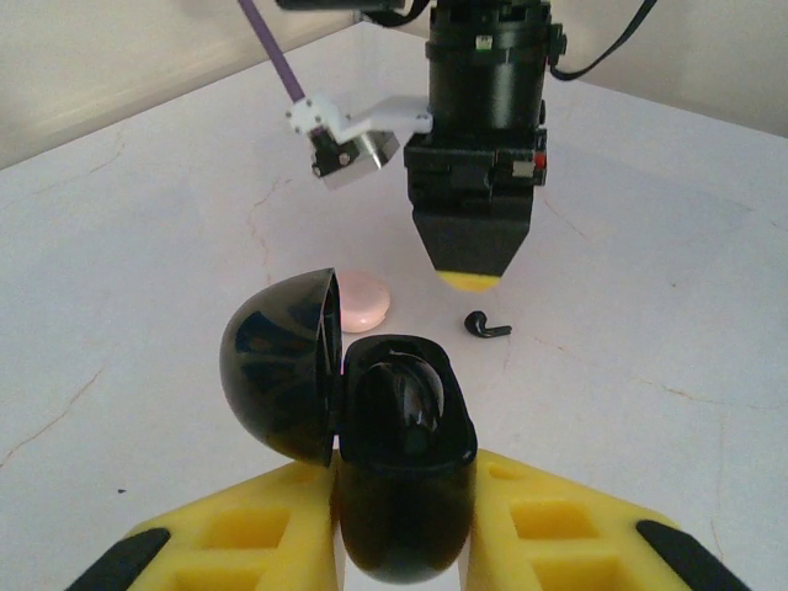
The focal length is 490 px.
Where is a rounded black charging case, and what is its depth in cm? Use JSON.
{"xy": [392, 405], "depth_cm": 6.6}
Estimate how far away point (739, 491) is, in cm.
25.8
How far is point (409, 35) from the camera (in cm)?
73.2
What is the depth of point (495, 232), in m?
0.241
